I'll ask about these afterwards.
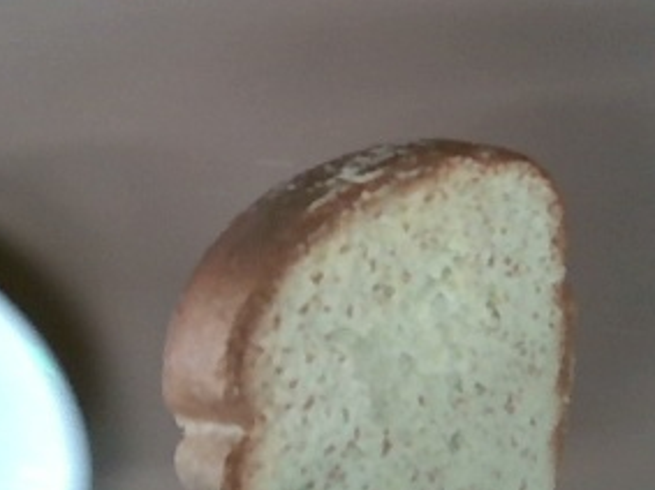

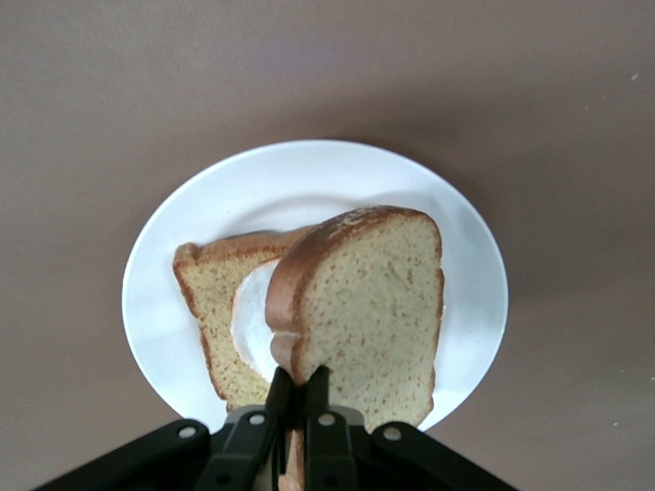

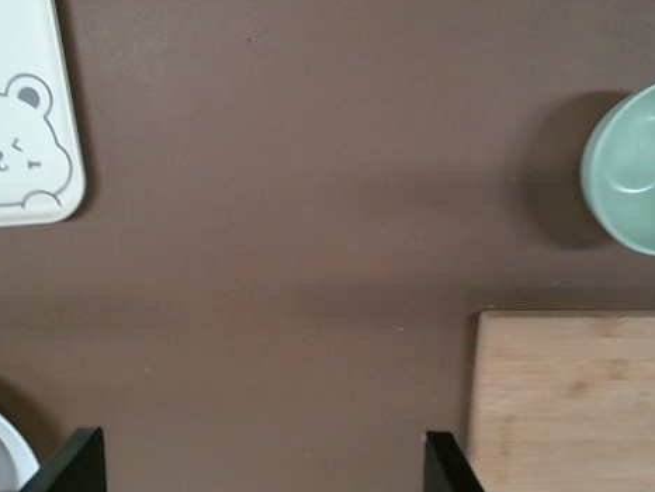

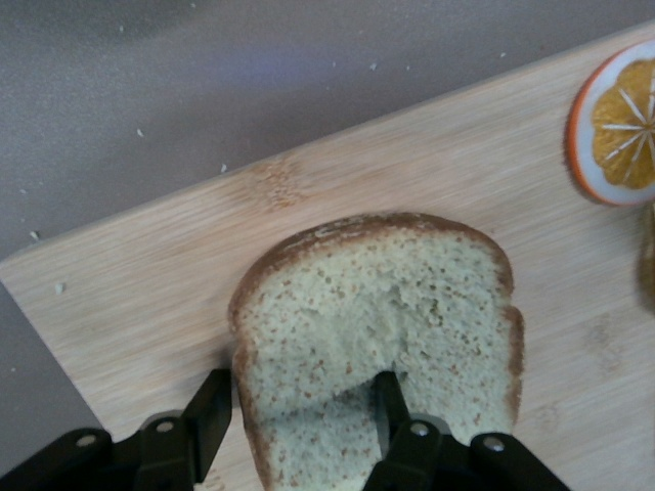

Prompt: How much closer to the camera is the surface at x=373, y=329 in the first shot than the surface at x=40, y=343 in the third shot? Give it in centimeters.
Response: 30.3

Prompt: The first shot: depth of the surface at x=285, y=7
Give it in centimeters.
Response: 32.6

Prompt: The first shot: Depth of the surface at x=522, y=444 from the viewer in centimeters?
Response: 19.3

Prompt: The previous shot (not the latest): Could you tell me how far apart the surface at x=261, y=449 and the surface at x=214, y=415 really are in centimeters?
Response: 5.2

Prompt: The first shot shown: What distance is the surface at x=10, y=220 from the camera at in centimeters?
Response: 35.8

